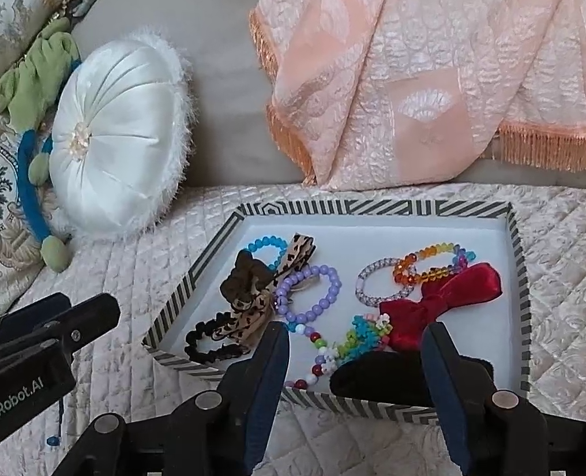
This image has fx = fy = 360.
What's the camera's distance to pixel 215,4?
49.2 cm

Does the camera see pixel 581,275 at a greater distance than pixel 425,183?
no

Work out how far pixel 111,49 is from pixel 312,33.
37.6 cm

What is the depth value of pixel 357,338?
27.8 cm

which one is more distant pixel 115,108 or pixel 312,33
pixel 115,108

